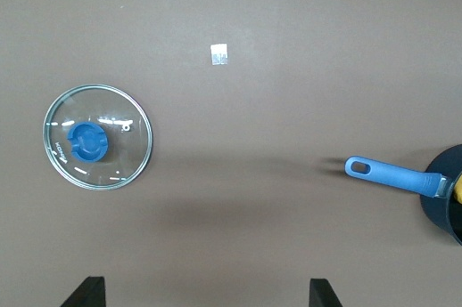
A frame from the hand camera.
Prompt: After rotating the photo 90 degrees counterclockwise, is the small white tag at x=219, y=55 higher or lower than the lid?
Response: higher

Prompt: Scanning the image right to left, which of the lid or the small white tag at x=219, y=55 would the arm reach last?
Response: the lid

